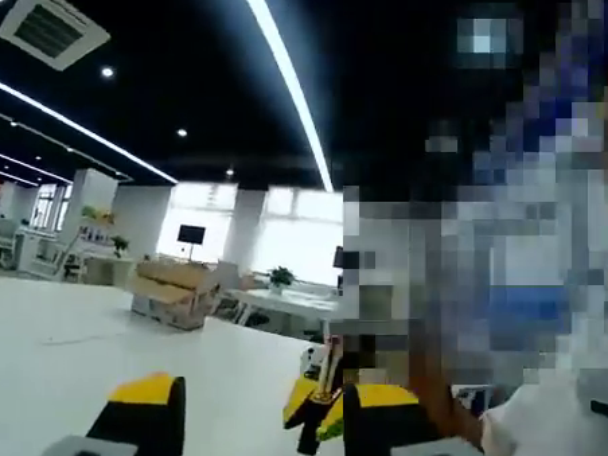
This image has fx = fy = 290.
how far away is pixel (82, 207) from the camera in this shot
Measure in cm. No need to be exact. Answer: Around 404 centimeters.
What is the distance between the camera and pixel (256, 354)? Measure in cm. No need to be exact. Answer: 73 centimeters, roughly.
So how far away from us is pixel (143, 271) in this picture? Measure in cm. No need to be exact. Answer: Around 89 centimeters.
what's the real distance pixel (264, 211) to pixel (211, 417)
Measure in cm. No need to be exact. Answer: Approximately 576 centimeters.
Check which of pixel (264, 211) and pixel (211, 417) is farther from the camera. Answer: Pixel (264, 211) is farther.
